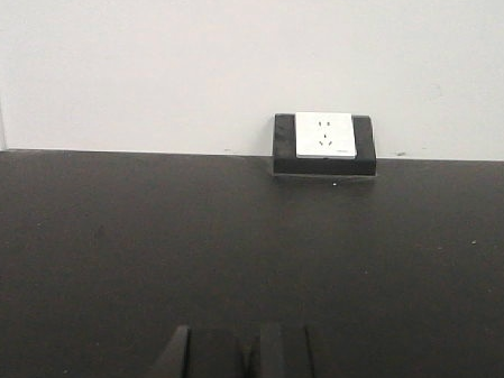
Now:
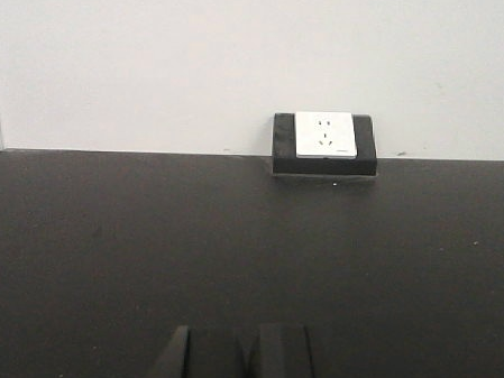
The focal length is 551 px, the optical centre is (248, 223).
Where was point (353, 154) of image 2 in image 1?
[352, 154]
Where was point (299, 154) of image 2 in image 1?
[299, 154]
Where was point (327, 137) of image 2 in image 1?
[327, 137]
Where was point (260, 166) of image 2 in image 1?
[261, 166]
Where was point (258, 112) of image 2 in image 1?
[259, 113]
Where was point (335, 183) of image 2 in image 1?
[334, 183]
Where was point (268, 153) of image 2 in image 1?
[269, 153]
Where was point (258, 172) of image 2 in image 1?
[259, 172]
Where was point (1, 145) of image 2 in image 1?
[4, 145]
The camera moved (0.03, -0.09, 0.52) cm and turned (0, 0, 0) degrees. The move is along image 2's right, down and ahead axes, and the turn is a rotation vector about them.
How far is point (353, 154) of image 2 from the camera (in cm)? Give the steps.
Match in image 1: (352, 154)
Lens distortion: small
Corrected for the turn = (352, 154) rotated by (0, 0, 0) degrees = (352, 154)
Disparity in x = 352 - 353 = -1 px, too small to triangulate
Depth by eye ≈ 76.5 cm
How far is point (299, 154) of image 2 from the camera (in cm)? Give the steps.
Match in image 1: (299, 154)
Lens distortion: small
Corrected for the turn = (299, 154) rotated by (0, 0, 0) degrees = (299, 154)
Disparity in x = 299 - 299 = 0 px, too small to triangulate
Depth by eye ≈ 76.3 cm
